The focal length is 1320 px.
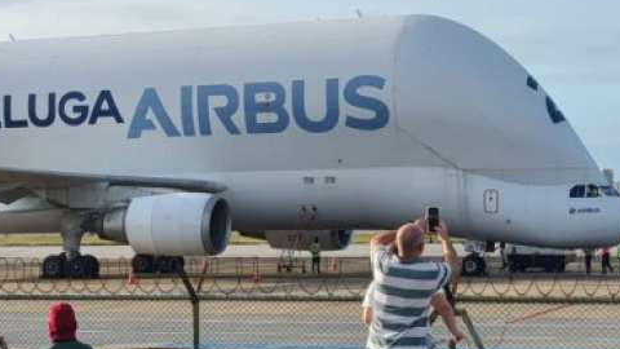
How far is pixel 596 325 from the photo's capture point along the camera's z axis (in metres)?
24.8

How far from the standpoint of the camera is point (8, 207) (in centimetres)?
3563

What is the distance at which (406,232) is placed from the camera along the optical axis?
8.06m

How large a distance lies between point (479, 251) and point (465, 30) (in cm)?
577

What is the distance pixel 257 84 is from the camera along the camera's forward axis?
109 feet

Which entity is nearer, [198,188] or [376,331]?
[376,331]

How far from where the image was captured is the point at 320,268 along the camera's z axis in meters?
41.0

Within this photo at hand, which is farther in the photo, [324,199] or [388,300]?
[324,199]

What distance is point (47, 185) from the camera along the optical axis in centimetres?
3387

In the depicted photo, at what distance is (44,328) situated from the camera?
2540cm

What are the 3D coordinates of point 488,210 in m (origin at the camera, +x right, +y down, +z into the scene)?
(4.18, 0.84, 31.57)

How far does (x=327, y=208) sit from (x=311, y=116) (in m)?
2.35

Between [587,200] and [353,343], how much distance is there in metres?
11.3

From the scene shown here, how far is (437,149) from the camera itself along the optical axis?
3172 centimetres

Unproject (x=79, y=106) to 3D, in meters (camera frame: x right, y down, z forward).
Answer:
(-6.23, -1.85, 35.49)

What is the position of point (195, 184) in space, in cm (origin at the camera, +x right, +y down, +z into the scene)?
(-291, 24, 3361)

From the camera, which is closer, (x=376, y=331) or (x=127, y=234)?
(x=376, y=331)

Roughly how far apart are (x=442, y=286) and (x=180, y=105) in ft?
86.4

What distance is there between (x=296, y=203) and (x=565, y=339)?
1198 centimetres

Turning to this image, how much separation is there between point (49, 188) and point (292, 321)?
10963 millimetres

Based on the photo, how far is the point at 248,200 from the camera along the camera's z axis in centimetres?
3341
